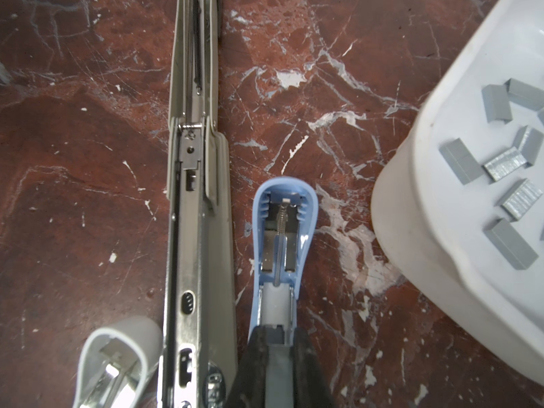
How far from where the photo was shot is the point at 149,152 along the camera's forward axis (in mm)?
151

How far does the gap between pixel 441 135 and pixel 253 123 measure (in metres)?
0.130

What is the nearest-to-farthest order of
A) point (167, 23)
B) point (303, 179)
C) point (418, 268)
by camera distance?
1. point (418, 268)
2. point (303, 179)
3. point (167, 23)

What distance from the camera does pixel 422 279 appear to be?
0.354 feet

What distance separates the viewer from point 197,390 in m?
0.094

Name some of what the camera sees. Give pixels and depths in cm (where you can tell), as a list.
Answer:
- white tub (418,219): 8.2 cm
- small blue stapler (284,219)
- staples (520,197): 14.1 cm

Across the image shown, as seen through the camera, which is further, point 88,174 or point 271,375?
point 88,174

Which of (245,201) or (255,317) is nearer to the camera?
(255,317)

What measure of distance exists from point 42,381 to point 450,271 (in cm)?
19.4

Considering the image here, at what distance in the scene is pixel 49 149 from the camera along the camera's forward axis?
15.0cm

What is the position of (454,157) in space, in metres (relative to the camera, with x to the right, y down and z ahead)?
(0.119, -0.028, 0.148)

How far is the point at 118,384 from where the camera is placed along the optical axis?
0.099 metres

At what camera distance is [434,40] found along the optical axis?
181 mm

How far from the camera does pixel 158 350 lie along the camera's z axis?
94mm

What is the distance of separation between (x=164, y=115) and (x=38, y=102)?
8.4 cm

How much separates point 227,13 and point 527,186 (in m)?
0.239

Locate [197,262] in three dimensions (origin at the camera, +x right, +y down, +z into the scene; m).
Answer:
(-0.035, 0.026, 0.108)

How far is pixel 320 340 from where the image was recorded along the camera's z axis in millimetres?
126
